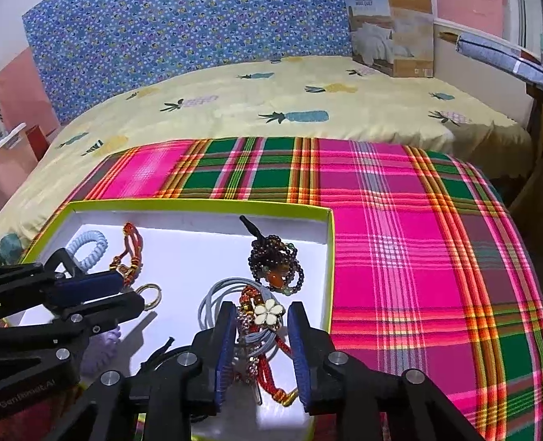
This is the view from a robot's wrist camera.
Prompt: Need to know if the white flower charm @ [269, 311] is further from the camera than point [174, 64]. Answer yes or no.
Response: no

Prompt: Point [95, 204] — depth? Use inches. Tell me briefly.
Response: Depth: 8.6in.

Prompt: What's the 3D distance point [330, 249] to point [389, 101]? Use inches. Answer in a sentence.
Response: It's about 28.7in.

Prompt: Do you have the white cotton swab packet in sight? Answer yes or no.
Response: no

